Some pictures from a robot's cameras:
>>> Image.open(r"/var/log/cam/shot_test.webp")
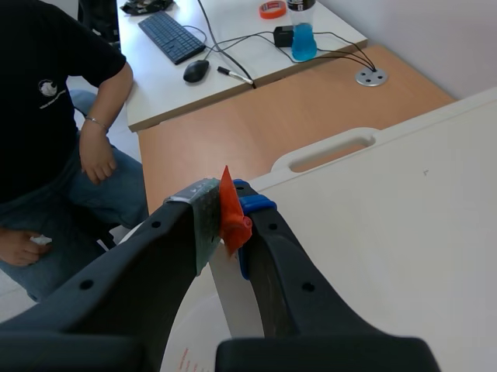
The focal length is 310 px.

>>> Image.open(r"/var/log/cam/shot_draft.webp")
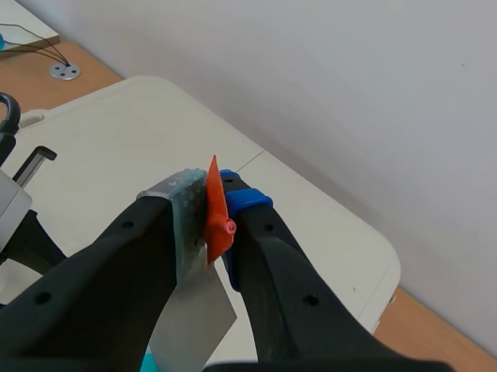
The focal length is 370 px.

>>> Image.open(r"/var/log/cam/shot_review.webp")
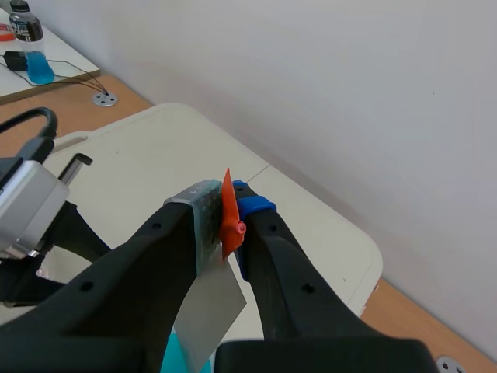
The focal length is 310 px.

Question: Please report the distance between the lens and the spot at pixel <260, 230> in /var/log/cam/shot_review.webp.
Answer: 9 cm

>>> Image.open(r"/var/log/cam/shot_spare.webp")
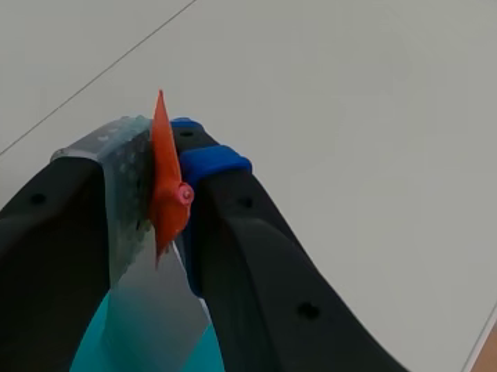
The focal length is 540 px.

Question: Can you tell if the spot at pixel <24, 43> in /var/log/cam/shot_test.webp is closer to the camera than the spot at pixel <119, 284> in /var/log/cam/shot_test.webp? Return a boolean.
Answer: False

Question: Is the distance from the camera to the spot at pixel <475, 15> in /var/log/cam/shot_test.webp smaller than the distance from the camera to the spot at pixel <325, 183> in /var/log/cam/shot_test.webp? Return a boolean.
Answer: False

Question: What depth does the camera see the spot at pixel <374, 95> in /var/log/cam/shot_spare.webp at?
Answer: 34 cm

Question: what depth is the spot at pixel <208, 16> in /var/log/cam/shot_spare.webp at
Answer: 36 cm

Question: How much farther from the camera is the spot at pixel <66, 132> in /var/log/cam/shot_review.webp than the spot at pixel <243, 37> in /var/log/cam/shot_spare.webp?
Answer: 48 cm

